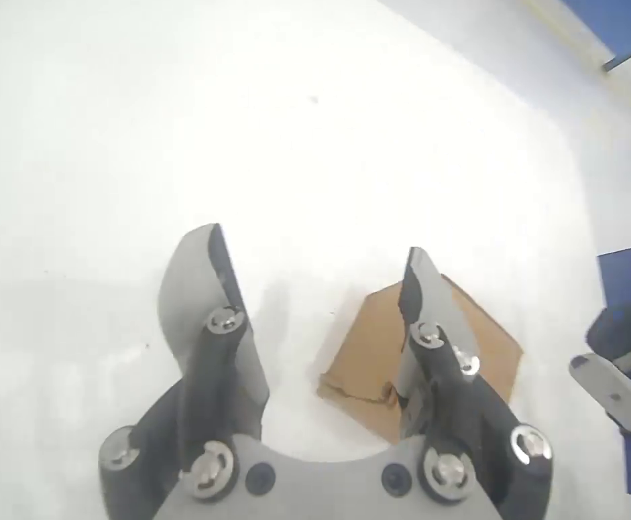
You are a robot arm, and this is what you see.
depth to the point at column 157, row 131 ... 22 cm
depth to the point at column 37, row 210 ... 18 cm
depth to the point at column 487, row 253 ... 34 cm
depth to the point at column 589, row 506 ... 32 cm
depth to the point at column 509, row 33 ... 218 cm
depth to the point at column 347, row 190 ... 27 cm
